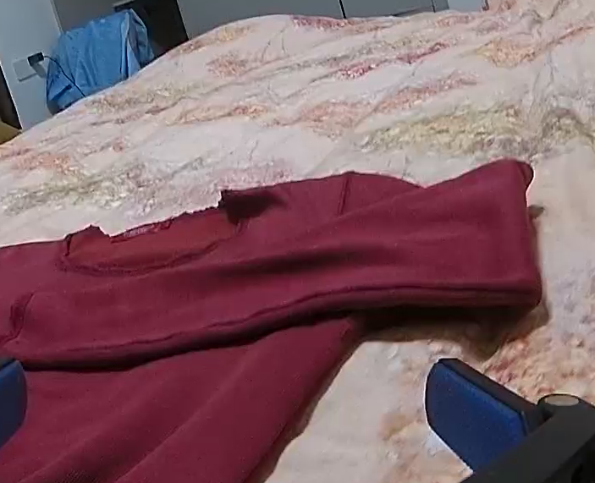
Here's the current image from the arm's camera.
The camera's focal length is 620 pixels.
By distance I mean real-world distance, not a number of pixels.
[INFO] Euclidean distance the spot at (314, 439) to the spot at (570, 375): 10.5 cm
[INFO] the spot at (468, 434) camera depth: 11.6 cm
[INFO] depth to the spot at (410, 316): 29.9 cm
